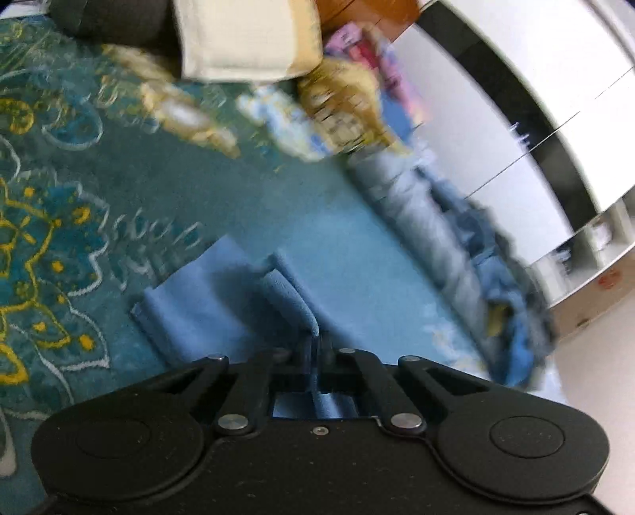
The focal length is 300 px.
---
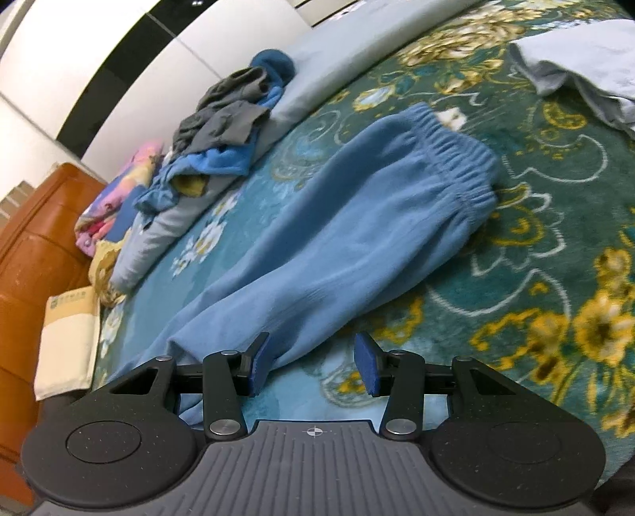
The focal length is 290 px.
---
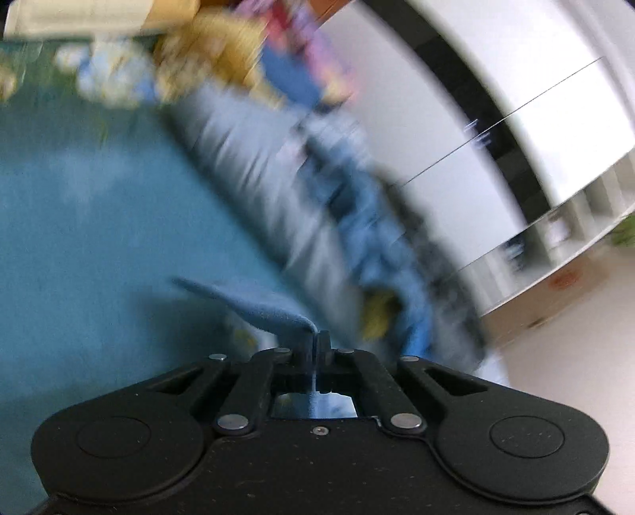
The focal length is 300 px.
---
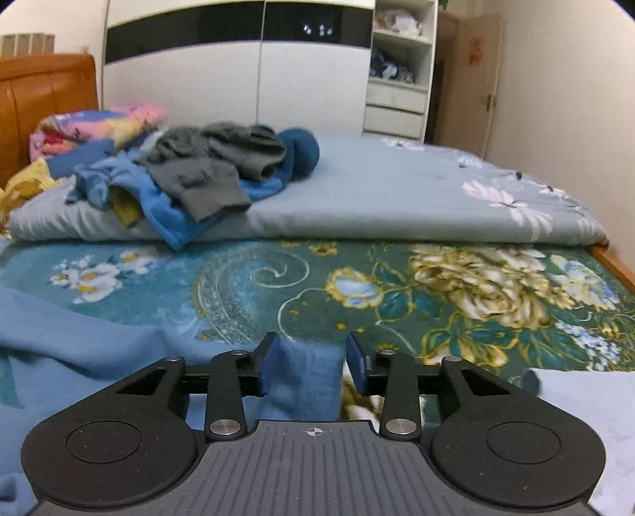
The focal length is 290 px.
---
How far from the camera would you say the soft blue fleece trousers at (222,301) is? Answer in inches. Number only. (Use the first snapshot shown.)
6.7
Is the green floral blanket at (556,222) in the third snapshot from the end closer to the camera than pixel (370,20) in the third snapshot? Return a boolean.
true
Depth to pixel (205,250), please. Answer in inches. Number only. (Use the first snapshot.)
7.4
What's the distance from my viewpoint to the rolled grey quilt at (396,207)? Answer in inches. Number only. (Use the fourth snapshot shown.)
19.3
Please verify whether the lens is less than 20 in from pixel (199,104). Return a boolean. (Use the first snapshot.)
true
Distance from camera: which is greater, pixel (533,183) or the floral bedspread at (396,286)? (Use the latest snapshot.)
pixel (533,183)
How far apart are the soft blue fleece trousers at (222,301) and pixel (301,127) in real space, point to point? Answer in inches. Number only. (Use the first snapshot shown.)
15.3
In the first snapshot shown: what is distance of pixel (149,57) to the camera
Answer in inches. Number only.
9.9
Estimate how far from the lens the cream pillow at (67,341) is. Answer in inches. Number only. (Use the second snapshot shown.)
26.6
